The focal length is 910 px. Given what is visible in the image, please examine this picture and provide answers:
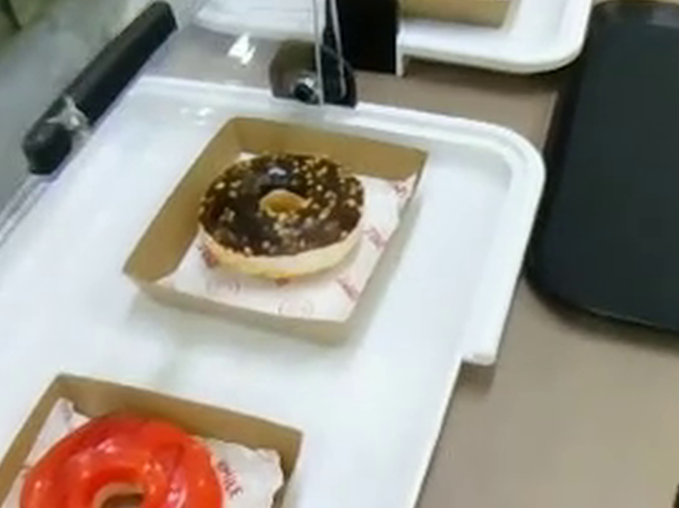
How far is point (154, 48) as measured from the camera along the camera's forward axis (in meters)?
0.324

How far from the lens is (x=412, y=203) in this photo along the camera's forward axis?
53.0 cm

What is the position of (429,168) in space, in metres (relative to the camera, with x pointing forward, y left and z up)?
(0.560, -0.056, 0.053)

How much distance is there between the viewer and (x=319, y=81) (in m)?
0.552

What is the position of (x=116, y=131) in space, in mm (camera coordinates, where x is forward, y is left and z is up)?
(604, 152, 84)

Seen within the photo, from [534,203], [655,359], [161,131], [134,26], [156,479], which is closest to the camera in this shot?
[134,26]

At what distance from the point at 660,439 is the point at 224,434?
0.693ft

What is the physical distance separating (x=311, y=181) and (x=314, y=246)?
0.052m

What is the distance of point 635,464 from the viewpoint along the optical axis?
1.359 ft

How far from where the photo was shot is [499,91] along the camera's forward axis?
0.628m

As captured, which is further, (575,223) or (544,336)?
(575,223)

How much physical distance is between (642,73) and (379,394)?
1.121 ft

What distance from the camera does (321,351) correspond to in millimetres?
469

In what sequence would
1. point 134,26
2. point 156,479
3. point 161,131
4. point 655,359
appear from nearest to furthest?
point 134,26 < point 156,479 < point 655,359 < point 161,131

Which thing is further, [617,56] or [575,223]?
[617,56]

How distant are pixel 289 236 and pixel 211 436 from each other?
0.410 feet

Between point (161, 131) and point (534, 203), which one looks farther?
point (161, 131)

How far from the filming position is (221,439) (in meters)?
0.415

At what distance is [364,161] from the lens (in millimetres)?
549

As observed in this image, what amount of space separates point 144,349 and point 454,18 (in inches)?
14.14

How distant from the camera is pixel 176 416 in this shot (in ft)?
1.369

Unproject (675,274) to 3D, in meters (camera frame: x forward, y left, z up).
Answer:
(0.497, -0.192, -0.012)

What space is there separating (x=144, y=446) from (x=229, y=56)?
0.368 metres
